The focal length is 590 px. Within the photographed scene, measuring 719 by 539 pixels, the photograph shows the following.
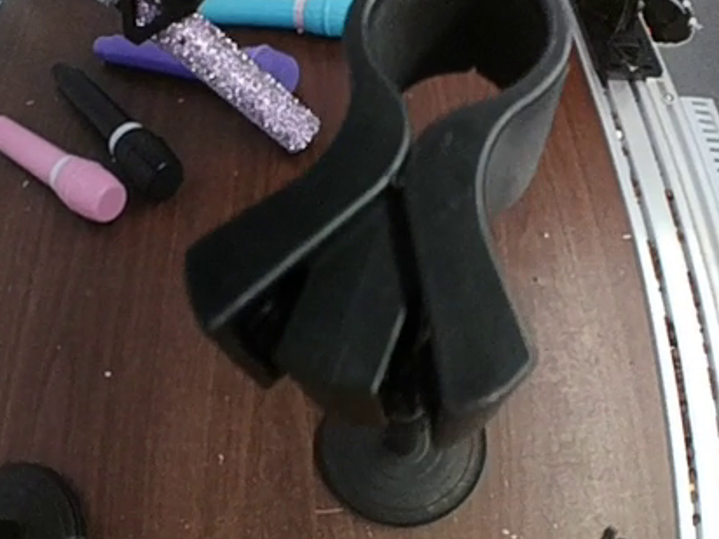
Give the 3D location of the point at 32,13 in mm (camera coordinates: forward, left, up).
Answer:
(626, 417, 332)

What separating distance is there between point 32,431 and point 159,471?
117mm

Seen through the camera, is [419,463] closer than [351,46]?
No

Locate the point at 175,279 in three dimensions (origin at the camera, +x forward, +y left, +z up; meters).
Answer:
(0.447, 0.144, -0.008)

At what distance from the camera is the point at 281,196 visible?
0.291ft

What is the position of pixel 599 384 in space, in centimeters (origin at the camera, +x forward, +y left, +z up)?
(38.9, -17.1, -8.1)

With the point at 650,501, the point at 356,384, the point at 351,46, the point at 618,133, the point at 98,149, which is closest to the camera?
the point at 356,384

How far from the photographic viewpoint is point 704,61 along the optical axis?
1.680 ft

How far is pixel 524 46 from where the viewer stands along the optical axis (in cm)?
11.3

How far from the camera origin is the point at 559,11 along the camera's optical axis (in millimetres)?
101

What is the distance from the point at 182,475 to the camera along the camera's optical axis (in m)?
0.381

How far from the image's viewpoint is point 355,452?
367mm

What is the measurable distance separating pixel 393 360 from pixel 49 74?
640mm

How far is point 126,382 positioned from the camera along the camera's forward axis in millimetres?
413

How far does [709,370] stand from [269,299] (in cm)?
41.7

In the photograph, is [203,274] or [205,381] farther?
[205,381]

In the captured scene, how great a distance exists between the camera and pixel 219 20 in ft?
1.821

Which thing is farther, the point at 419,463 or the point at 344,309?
the point at 419,463

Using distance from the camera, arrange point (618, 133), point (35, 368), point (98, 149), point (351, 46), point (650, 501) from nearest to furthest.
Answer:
point (351, 46)
point (650, 501)
point (35, 368)
point (618, 133)
point (98, 149)

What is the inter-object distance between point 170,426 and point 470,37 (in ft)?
1.170

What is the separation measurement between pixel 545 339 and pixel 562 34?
337 mm

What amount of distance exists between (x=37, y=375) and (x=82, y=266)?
10.0 centimetres

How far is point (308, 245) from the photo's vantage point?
0.278 ft
